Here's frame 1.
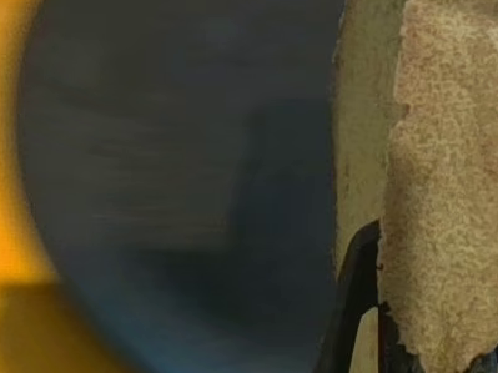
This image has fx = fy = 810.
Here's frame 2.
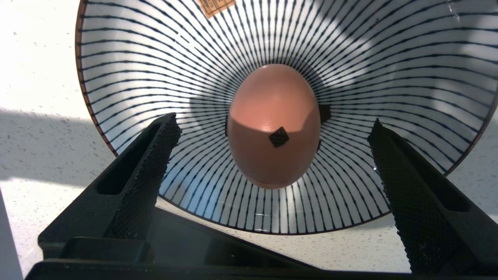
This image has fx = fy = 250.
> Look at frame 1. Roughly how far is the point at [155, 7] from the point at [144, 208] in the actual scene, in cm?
6.9 centimetres
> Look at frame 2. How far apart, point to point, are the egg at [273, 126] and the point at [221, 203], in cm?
9.4 centimetres
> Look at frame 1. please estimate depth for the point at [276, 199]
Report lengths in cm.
27.4 centimetres
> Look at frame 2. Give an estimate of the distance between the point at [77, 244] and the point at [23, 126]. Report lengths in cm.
17.2 centimetres
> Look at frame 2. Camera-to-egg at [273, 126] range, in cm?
10.3 centimetres
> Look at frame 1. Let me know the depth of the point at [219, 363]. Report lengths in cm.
24.5 centimetres
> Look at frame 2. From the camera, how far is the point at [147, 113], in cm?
14.5 centimetres
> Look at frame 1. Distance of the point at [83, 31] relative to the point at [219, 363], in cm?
11.2 centimetres
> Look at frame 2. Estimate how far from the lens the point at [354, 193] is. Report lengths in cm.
15.4 centimetres
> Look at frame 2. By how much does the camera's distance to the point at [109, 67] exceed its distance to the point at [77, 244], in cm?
5.7 centimetres
